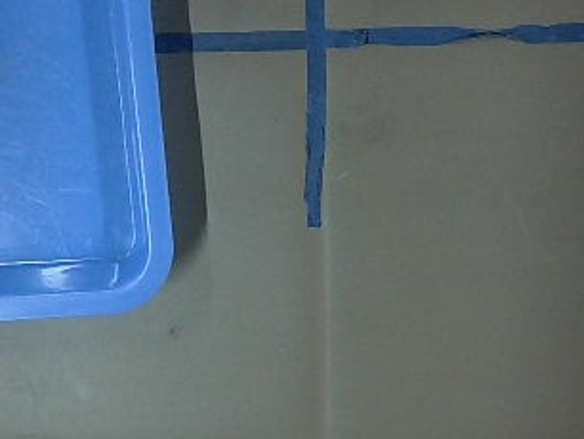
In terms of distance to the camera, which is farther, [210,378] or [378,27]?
[210,378]

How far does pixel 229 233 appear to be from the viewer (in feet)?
1.613

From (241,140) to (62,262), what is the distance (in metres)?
0.122

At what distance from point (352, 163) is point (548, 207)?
0.111 meters

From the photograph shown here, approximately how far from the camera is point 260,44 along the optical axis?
1.535 feet

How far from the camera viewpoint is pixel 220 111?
47.6 centimetres

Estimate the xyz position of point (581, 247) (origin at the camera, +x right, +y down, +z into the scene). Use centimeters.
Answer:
(16.0, 1.5, 49.1)

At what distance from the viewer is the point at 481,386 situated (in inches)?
20.11

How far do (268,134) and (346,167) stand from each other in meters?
0.046

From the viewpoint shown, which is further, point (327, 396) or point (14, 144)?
point (327, 396)

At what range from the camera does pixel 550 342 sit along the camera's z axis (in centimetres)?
50.4

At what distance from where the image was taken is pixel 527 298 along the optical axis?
49.8 cm

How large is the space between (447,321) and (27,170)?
0.811 ft

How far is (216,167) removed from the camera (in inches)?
19.02

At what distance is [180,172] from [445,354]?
181 mm

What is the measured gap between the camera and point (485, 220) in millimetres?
488

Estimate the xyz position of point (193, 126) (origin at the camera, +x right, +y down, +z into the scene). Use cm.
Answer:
(-5.3, -5.0, 47.8)

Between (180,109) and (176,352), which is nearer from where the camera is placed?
(180,109)

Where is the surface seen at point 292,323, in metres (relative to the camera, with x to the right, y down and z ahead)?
(0.001, 0.059, 0.503)

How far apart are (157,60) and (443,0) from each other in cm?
15.4

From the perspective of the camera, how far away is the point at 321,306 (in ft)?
1.642
